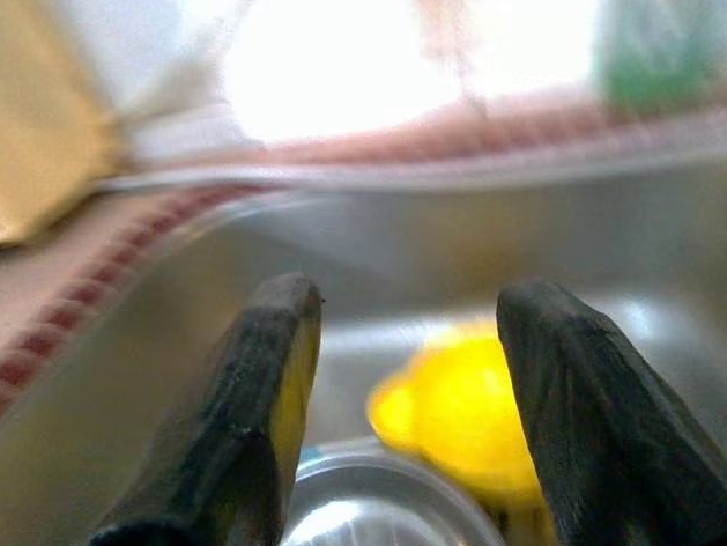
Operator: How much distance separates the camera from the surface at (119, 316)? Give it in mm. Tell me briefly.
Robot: Roughly 280 mm.
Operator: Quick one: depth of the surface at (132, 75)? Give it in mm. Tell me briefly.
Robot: The camera is 371 mm from the surface at (132, 75).
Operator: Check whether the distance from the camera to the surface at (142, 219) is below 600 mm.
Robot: yes
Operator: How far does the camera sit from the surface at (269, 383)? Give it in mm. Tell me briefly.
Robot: Maybe 61 mm.
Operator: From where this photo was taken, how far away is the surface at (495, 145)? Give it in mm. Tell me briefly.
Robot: Estimated at 313 mm.
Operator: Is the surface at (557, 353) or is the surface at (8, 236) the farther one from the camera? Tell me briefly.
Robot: That would be the surface at (8, 236).
